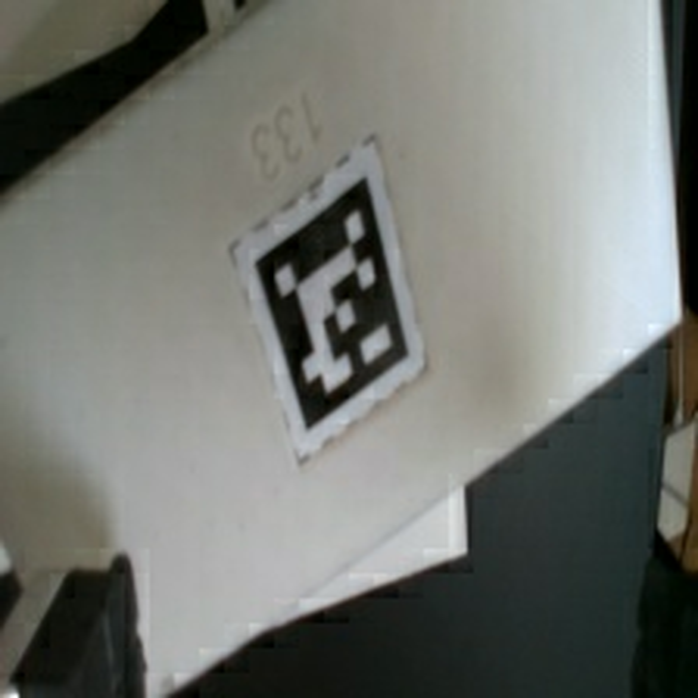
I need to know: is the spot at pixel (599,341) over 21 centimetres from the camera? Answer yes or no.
no
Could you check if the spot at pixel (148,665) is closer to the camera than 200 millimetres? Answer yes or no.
yes
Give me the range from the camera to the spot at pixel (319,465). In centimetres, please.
8.7
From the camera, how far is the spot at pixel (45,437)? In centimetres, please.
7.8
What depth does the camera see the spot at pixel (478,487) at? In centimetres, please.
29.7
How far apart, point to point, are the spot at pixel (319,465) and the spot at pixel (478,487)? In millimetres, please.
228
